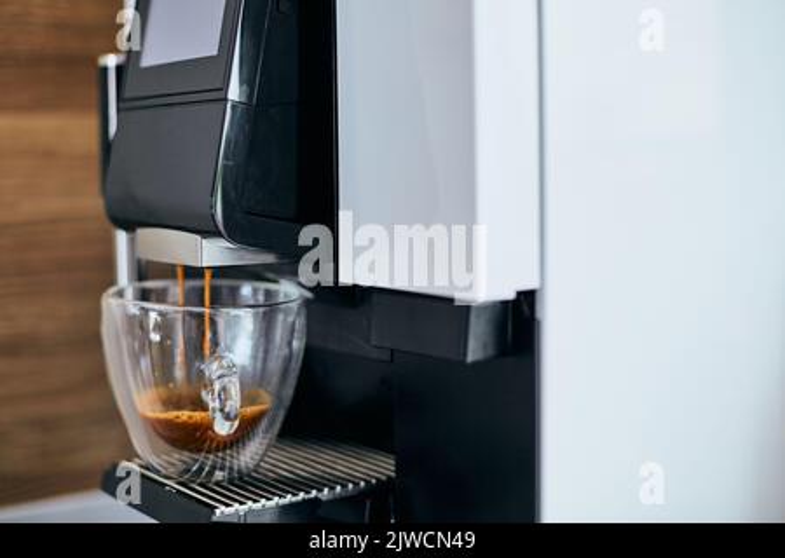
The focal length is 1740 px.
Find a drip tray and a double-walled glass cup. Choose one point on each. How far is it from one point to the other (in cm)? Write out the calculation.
Drip tray: pixel (269, 489), depth ≈ 80.0 cm
Double-walled glass cup: pixel (203, 370), depth ≈ 80.2 cm
Offset in the image plane ≈ 6.2 cm
Depth offset = 80.2 − 80.0 = 0.2 cm
Distance = √(offset in the image plane² + depth offset²) = √(6.2² + 0.2²) = 6.2 cm
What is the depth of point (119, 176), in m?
0.814
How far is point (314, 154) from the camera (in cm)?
78.5
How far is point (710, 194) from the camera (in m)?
0.800
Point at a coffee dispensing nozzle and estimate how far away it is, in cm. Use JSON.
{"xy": [196, 250], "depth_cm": 76.8}
